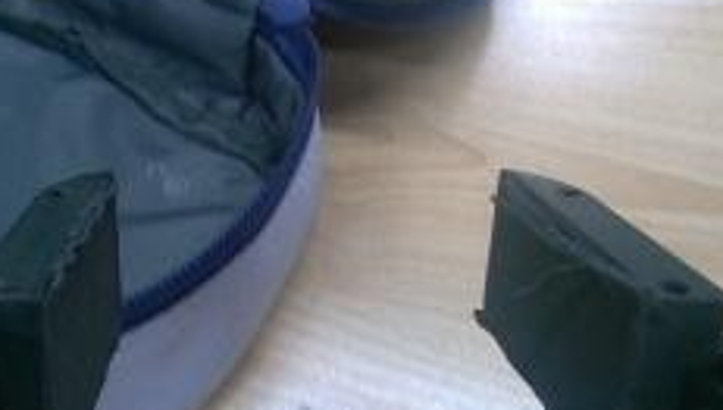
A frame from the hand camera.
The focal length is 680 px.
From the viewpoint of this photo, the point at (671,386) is 0.074 metres away.
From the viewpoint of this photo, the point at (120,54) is 0.193 metres away.
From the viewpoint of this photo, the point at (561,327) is 0.085 metres away.
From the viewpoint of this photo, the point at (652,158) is 0.196 metres away.
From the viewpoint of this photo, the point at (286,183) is 0.134 metres away.
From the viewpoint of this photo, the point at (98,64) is 0.191 metres away.
